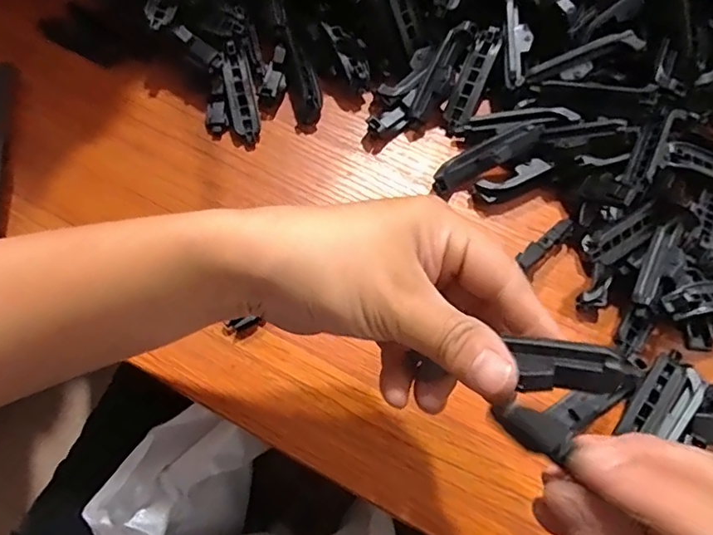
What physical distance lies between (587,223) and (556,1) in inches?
5.75

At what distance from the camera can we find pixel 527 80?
0.352m

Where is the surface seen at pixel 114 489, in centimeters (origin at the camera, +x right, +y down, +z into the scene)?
(-18.2, 16.7, 38.9)

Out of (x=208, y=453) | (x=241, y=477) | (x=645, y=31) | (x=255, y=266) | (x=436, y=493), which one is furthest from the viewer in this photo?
(x=241, y=477)

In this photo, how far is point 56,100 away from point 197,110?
3.99 inches

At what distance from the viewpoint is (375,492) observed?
286 mm

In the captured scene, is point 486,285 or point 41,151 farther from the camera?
point 41,151

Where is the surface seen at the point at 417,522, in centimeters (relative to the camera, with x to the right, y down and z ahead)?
(3.1, 13.5, 28.4)

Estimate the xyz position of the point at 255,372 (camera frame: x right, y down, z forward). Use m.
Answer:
(-0.059, 0.061, 0.306)

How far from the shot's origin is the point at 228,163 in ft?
1.182

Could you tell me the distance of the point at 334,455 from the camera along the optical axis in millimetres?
293

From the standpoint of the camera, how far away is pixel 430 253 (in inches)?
7.66

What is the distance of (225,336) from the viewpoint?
312 millimetres

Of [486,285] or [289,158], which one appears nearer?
[486,285]

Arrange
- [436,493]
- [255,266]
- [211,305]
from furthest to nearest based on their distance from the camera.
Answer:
[436,493], [211,305], [255,266]

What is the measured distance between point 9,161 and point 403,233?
30.2 centimetres

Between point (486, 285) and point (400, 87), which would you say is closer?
point (486, 285)

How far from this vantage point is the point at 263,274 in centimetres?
19.2

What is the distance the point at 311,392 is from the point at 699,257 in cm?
23.7

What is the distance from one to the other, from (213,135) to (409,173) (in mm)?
138

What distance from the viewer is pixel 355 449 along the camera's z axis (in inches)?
11.53

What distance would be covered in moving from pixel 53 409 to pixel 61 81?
703 mm

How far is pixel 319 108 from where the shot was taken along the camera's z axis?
369 millimetres
